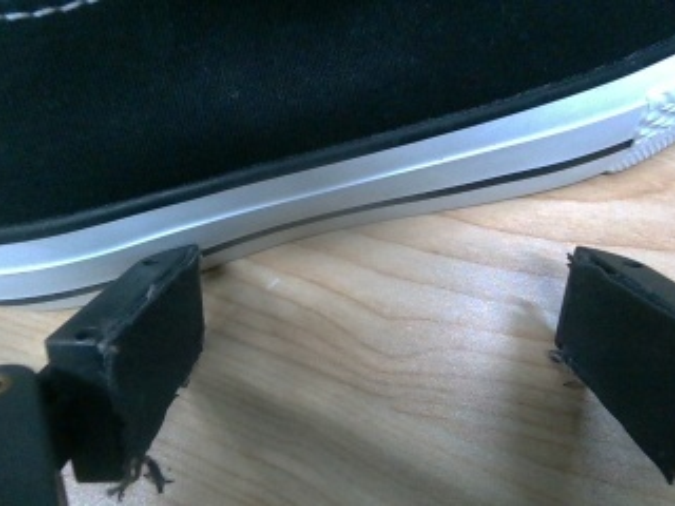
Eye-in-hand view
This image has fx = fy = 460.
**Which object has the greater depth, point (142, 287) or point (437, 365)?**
It would be point (437, 365).

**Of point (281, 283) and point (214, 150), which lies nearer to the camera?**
Point (214, 150) is closer.

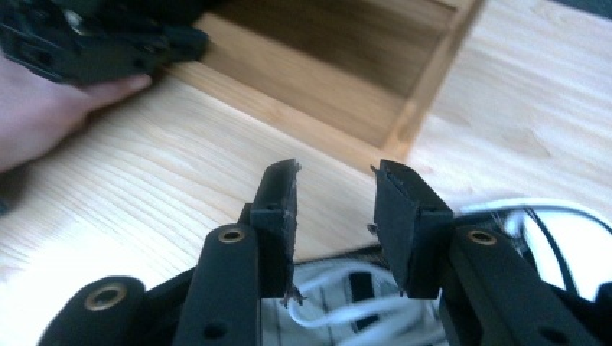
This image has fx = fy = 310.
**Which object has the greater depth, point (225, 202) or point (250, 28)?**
It would be point (250, 28).

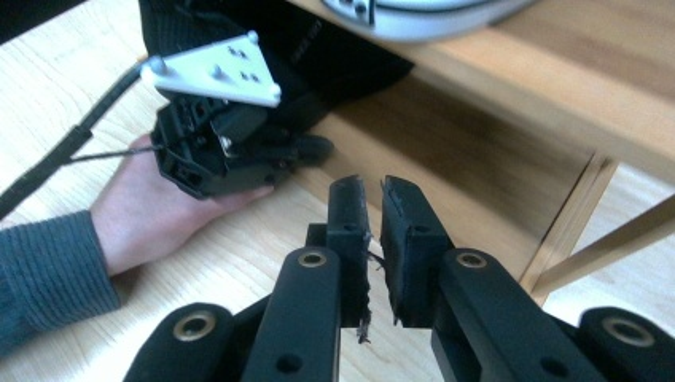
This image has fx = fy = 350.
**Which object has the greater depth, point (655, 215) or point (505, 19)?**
It would be point (655, 215).

